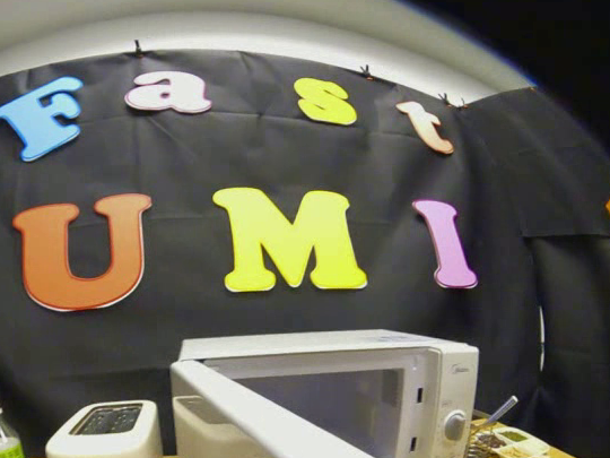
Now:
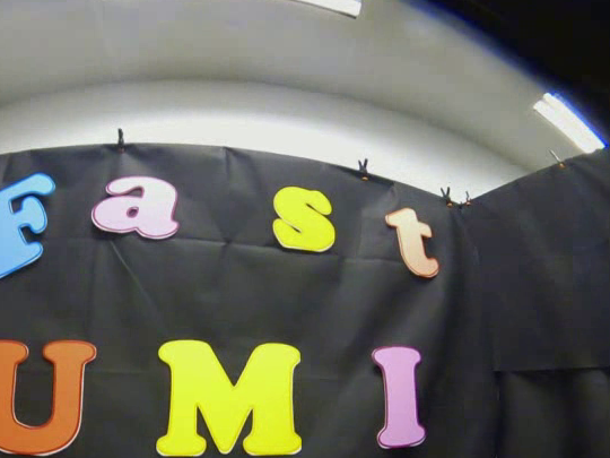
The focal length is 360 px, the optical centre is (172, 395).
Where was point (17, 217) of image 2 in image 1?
[48, 110]
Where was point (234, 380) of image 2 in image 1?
[291, 220]
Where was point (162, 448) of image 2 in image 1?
[231, 284]
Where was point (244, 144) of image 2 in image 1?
[255, 50]
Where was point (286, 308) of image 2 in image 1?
[326, 164]
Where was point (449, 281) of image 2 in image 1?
[464, 160]
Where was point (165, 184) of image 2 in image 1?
[190, 75]
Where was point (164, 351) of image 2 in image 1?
[218, 197]
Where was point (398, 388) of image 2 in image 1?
[443, 235]
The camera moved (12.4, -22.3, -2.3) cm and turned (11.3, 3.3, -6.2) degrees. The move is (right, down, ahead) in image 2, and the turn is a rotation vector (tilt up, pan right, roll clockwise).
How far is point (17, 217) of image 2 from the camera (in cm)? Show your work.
In image 1: (48, 110)
Lens distortion: too large to triangulate
Estimated depth ~ 75.9 cm
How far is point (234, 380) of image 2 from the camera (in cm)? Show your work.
In image 1: (291, 220)
Lens distortion: too large to triangulate
Estimated depth ~ 81.3 cm
